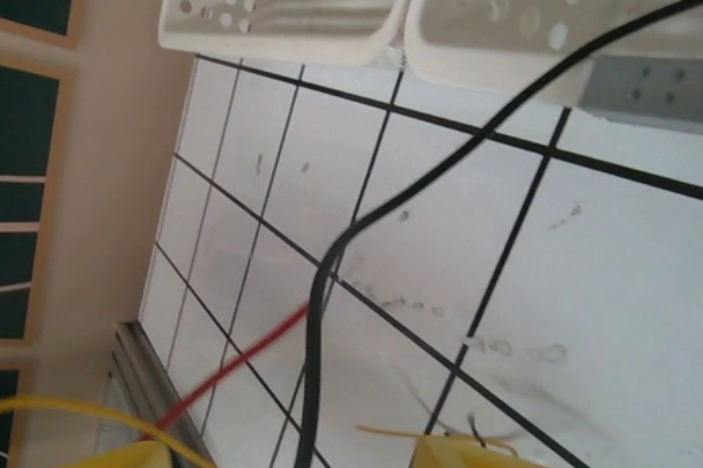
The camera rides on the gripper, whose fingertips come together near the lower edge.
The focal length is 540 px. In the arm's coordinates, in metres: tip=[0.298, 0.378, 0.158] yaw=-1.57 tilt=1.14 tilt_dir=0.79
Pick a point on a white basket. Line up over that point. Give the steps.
White basket: pixel (302, 0)
Spot straight below the gripper: (671, 428)
Offset right in the image ≈ -0.171 m
Offset up in the image ≈ 0.276 m
Image right, in the arm's axes = (cos(yaw), sin(yaw)) = (cos(-1.57), sin(-1.57)) = (0.001, -1.000)
Image up, in the arm's axes = (-sin(yaw), cos(yaw)) = (1.000, 0.001)
Move = offset right × image right + offset up × image up = -0.171 × (0.001, -1.000) + 0.276 × (1.000, 0.001) = (0.276, 0.171) m
Goal = tip + move = (0.298, 0.378) + (0.276, 0.171) = (0.574, 0.549) m
Length of the move = √(0.276² + 0.171²) = 0.325 m
Lined up before the move (within 0.02 m)? 0.325 ≥ 0.02, so no
